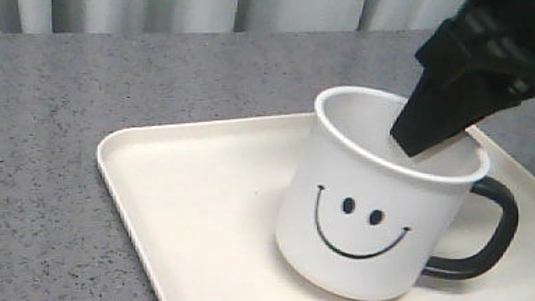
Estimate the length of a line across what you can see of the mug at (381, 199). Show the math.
Real size ≈ 12.6 cm
Edge pixels: (296, 171), (508, 242)
Apparent size = √((508 − 296)² + (242 − 171)²) = 224 px
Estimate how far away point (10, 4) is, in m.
0.571
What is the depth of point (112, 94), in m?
0.519
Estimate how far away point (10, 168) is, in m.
0.428
